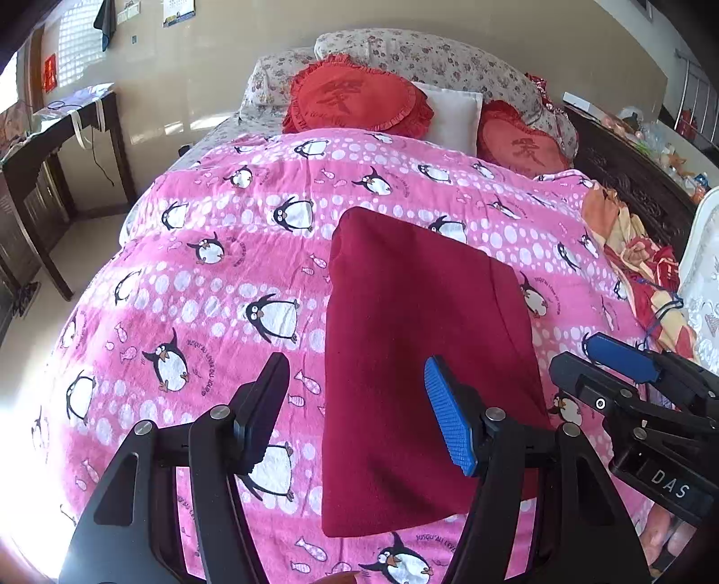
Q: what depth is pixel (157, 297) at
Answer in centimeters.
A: Pixel (157, 297) sits about 23.1 centimetres away.
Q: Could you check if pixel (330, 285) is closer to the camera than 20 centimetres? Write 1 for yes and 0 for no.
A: 0
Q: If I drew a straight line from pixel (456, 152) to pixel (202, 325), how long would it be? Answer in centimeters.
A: ~50.0 centimetres
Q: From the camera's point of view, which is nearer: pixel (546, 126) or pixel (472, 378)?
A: Pixel (472, 378), I think.
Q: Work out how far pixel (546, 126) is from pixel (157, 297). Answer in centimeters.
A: That's roughly 130.3 centimetres.
